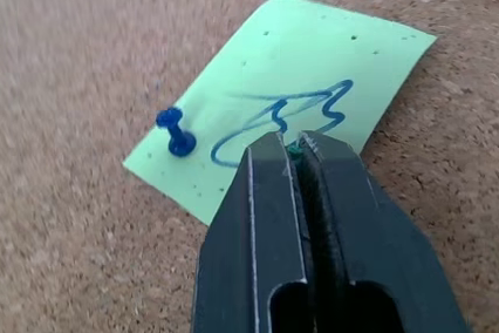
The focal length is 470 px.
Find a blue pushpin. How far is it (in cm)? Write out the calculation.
Location: (176, 134)
Edge pixels: (165, 110), (187, 155)
Size in the image = √((187 − 165)² + (155 − 110)²) = 50 px
Actual size ≈ 1.6 cm
Depth = focal length × actual size / size in the image = 470 × 1.6 / 50 = 15.0 cm
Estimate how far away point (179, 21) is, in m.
0.191
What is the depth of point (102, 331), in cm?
12.7
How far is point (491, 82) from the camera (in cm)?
14.1
